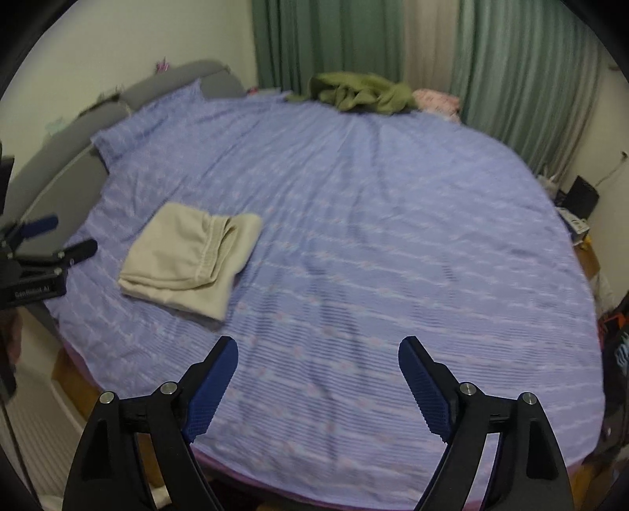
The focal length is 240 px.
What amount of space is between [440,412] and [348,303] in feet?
1.178

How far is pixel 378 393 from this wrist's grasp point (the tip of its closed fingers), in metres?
0.269

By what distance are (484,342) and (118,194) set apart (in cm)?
108.4

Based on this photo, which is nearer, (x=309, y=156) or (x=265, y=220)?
(x=265, y=220)

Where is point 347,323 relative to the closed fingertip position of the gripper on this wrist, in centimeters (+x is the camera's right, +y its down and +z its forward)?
(4.7, 5.3, 27.3)

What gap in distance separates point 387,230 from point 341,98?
103.0 cm

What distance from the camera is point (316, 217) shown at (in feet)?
1.809

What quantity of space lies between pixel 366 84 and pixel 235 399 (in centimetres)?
150.4

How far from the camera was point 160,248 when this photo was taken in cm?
47.4

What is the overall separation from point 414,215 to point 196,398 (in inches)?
23.03

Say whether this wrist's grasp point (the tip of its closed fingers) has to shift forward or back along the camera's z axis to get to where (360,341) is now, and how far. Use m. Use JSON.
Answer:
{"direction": "forward", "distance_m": 0.254}

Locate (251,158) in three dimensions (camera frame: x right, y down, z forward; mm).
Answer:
(-228, -376, 730)

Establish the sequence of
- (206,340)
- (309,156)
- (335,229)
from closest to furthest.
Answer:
1. (206,340)
2. (335,229)
3. (309,156)

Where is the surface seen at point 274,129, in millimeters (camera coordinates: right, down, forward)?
(-191, -606, 896)

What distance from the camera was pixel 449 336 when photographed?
1.245 ft

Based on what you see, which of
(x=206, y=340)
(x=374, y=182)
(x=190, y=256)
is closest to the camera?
(x=206, y=340)

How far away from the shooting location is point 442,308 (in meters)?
0.411

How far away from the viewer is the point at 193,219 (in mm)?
502

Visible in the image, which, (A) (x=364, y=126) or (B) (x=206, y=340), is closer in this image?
(B) (x=206, y=340)

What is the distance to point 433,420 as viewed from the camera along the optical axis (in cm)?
6.9

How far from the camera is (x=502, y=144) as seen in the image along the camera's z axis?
1.058m

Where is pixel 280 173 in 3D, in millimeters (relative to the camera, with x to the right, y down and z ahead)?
(-113, -282, 659)

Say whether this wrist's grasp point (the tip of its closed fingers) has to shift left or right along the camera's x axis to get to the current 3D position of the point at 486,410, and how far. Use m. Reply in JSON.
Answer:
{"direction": "right", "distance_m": 0.054}

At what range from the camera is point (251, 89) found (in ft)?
5.964

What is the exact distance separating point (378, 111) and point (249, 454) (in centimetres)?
142.2

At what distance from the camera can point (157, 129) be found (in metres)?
0.774

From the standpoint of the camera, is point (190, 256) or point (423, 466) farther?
point (190, 256)
